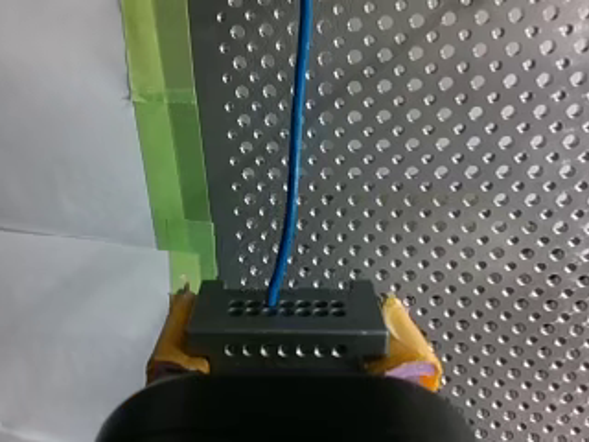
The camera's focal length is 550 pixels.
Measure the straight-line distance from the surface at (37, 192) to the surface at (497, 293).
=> 37.5 cm
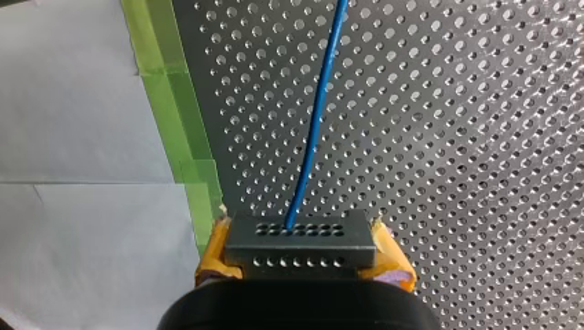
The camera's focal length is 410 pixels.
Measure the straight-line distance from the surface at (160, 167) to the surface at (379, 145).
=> 23.7 cm
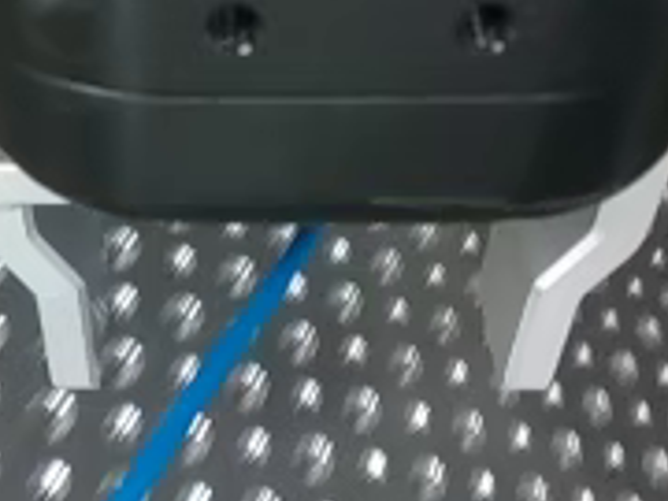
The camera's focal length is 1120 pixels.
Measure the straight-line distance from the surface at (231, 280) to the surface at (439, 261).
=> 6.5 cm
